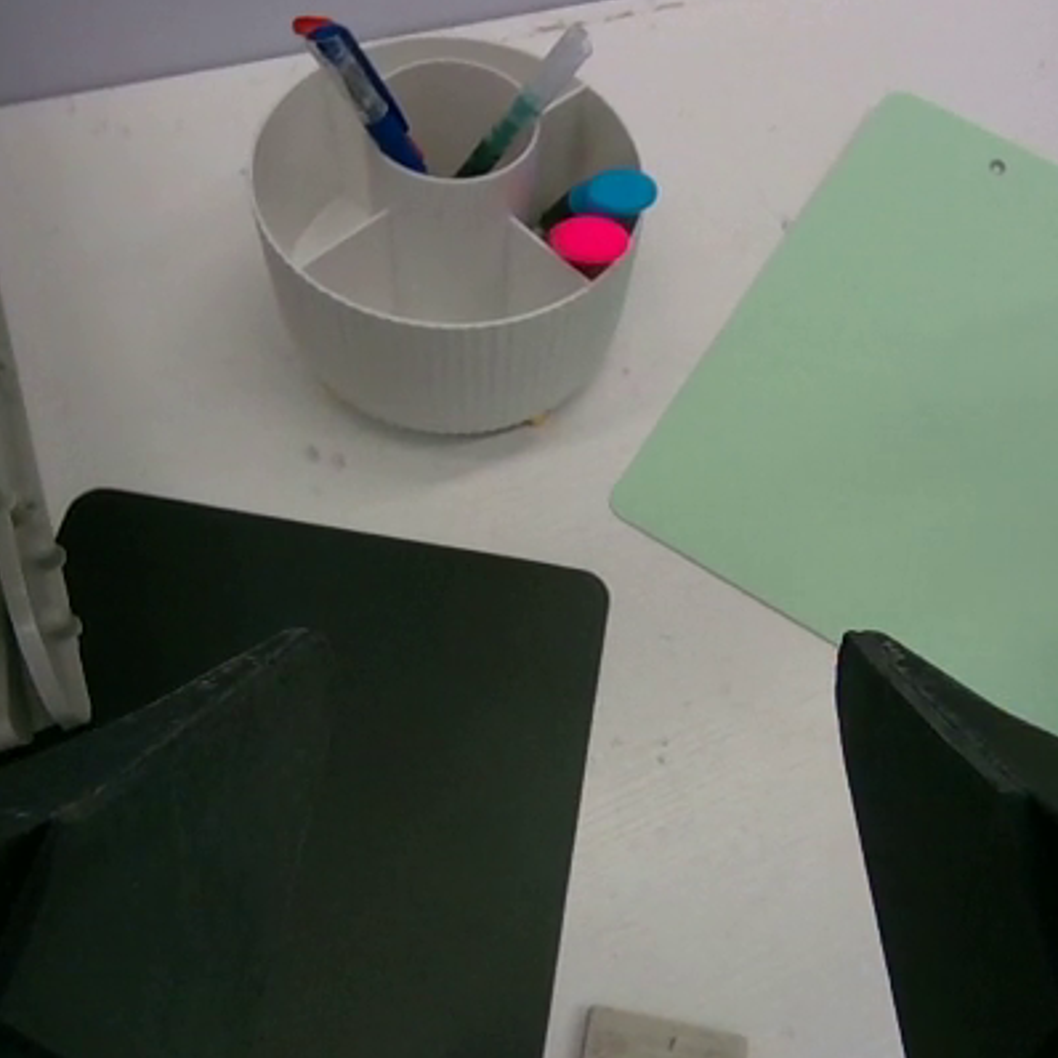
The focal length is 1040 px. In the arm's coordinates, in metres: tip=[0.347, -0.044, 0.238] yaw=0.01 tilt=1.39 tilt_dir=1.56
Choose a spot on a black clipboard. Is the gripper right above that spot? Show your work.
Black clipboard: pixel (402, 764)
Going straight down, the gripper lands at: (523, 923)
Gap right in the image ≈ -0.046 m
Gap up in the image ≈ 0.054 m
Image right, in the arm's axes = (cos(yaw), sin(yaw)) = (cos(0.01), sin(0.01)) = (1.000, 0.010)
Image up, in the arm's axes = (-sin(yaw), cos(yaw)) = (-0.010, 1.000)
Move = gap right * image right + gap up * image up = -0.046 * (1.000, 0.010) + 0.054 * (-0.010, 1.000) = (-0.047, 0.054) m
New position = tip + move = (0.347, -0.044) + (-0.047, 0.054) = (0.300, 0.010) m
Distance to move = sqrt((-0.047)^2 + 0.054^2) = 0.072 m
Lined up (within 0.02 m)? 0.072 >= 0.02, so no
